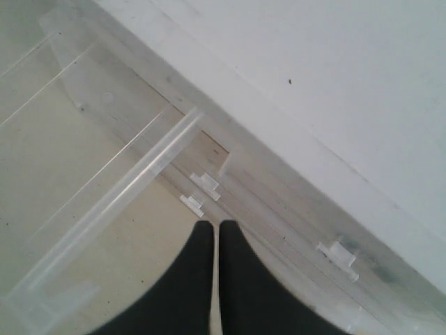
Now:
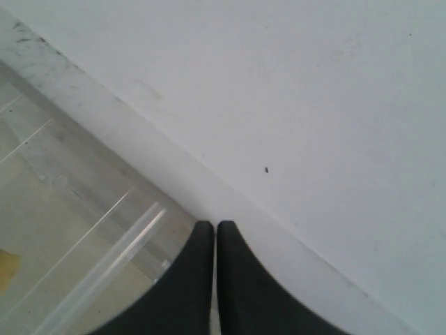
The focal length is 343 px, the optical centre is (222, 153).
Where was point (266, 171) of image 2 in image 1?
[289, 82]
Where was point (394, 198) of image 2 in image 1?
[400, 109]
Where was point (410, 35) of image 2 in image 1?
out of view
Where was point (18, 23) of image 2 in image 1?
out of view
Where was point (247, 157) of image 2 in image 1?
[275, 69]
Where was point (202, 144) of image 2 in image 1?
[236, 56]
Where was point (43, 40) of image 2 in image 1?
out of view
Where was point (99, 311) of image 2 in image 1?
[133, 220]
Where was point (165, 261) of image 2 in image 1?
[194, 172]
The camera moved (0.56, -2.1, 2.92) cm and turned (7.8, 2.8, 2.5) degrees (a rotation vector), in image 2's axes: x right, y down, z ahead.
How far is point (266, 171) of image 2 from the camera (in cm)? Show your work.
Same point in image 1: (289, 82)
Lens distortion: small
With the camera's turn undone = (289, 82) rotated by (-7.8, -2.8, -2.5) degrees = (269, 128)
Disparity in y = 128 - 171 = -43 px
Pixels from centre = 128 - 153 = -25 px
Depth = (focal length * move down - pixels from centre * move ahead) / disparity = (343 * (-2.1) - (-25) * 2.92) / (-43) = (-720.3 - (-73)) / (-43) = -647.3 / (-43) = 15.1 cm
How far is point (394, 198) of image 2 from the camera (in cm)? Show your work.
Same point in image 1: (400, 109)
Lens distortion: small
With the camera's turn undone = (400, 109) rotated by (-7.8, -2.8, -2.5) degrees = (377, 149)
Disparity in y = 149 - 198 = -49 px
Pixels from centre = 149 - 153 = -4 px
Depth = (focal length * move down - pixels from centre * move ahead) / disparity = (343 * (-2.1) - (-4) * 2.92) / (-49) = (-720.3 - (-11.68)) / (-49) = -708.62 / (-49) = 14.5 cm
